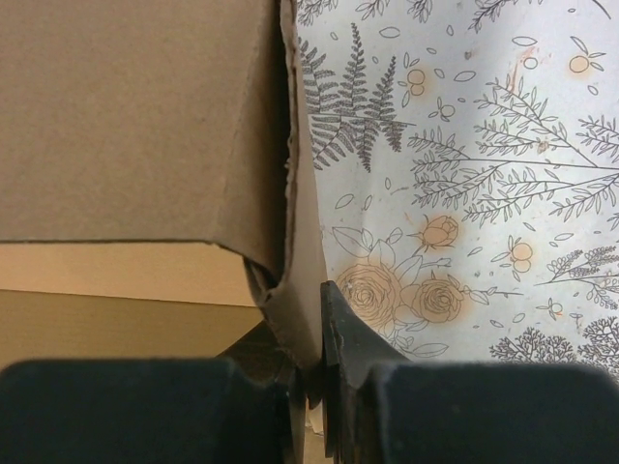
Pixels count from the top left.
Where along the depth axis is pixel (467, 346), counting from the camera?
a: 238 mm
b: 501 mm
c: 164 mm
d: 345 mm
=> a
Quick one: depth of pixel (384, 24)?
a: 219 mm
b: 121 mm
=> a
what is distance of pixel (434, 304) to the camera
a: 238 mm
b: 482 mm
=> a
